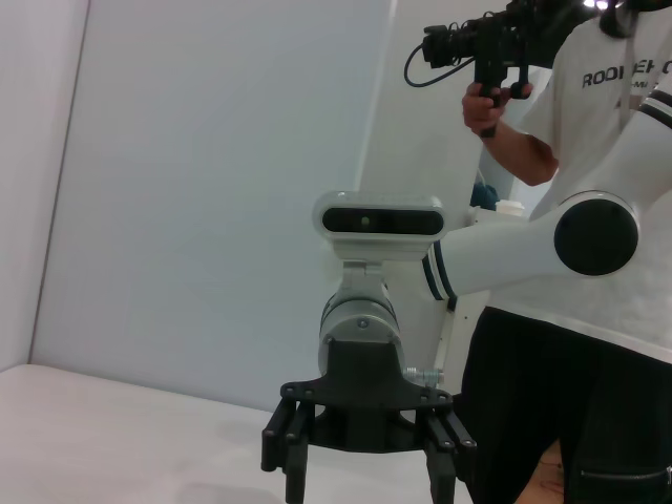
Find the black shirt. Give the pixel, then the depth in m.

There isn't a black shirt in this view.

Find the person. Give the pixel, then the depth in m.

(614, 116), 1.01 metres

